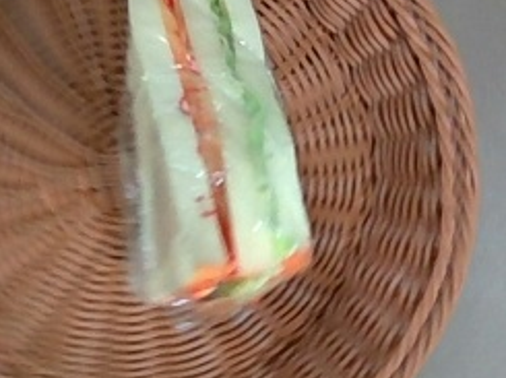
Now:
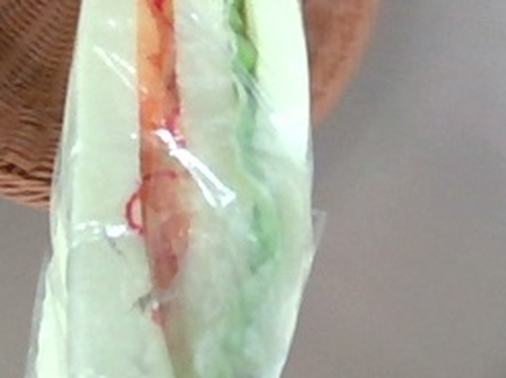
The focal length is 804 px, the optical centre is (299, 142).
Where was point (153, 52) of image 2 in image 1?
moved
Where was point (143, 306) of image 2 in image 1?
moved
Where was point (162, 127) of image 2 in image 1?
moved
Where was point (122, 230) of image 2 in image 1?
moved
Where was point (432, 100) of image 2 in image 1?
out of view
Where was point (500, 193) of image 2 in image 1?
out of view
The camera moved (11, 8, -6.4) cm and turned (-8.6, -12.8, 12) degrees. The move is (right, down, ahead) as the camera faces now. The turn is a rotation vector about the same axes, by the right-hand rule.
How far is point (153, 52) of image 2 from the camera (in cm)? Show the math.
In image 1: it moved, so can't triangulate
Depth by eye ≈ 13.6 cm
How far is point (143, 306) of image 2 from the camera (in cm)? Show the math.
In image 1: it moved, so can't triangulate
Depth by eye ≈ 11.7 cm
